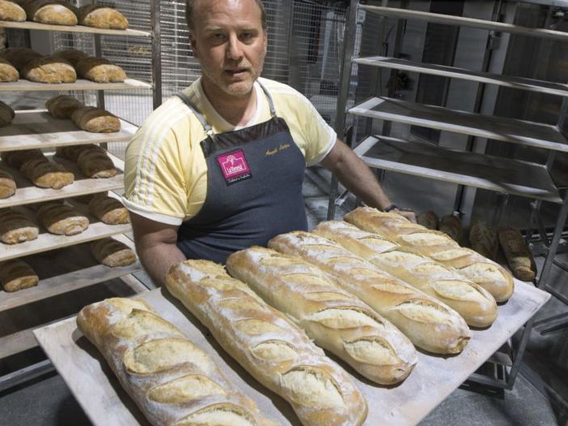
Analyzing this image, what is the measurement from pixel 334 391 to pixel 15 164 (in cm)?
239

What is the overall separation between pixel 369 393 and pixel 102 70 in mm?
2141

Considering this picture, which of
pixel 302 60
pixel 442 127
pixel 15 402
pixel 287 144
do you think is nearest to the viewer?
pixel 287 144

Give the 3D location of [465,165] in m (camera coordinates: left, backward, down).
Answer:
(-0.98, -2.40, -0.26)

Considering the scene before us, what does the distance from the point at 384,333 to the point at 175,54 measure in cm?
406

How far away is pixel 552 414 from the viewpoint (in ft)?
7.54

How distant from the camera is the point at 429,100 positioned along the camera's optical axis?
4111 millimetres

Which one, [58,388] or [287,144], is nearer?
[287,144]

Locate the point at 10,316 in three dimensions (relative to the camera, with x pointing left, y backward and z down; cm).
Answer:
(144, -280, 56)

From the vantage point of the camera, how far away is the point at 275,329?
1054 millimetres

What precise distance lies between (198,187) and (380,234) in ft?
2.06

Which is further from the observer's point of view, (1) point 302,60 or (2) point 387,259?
(1) point 302,60

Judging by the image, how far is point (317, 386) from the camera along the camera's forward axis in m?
0.92

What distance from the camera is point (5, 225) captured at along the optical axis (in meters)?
2.40

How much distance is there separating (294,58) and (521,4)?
7.33 feet

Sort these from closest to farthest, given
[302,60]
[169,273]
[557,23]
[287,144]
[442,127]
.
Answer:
[169,273]
[287,144]
[442,127]
[557,23]
[302,60]

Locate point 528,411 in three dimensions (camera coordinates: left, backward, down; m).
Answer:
(-1.31, -2.32, 1.07)

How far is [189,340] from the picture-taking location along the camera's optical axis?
1118mm

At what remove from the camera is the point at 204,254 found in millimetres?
1729

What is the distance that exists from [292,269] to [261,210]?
0.46m

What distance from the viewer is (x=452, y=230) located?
2619mm

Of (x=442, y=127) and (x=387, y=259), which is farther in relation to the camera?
(x=442, y=127)

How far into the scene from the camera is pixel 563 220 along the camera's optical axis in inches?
78.2
